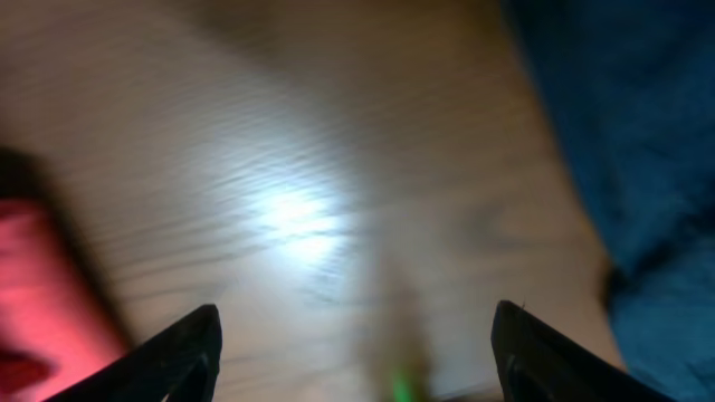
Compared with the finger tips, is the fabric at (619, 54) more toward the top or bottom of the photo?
Top.
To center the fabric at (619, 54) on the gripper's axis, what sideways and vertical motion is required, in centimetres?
Right by 10.7 centimetres / up by 6.4 centimetres.
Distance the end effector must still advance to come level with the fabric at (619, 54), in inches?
3.4 inches.
